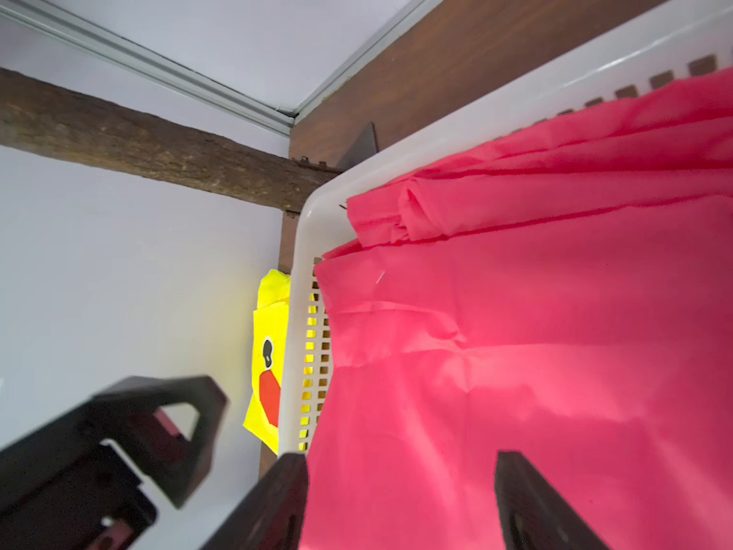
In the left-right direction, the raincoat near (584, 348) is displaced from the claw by 8 cm right.
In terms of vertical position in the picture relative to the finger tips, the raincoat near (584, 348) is further up.
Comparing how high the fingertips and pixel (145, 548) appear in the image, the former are higher.
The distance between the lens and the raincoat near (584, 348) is 14 cm.
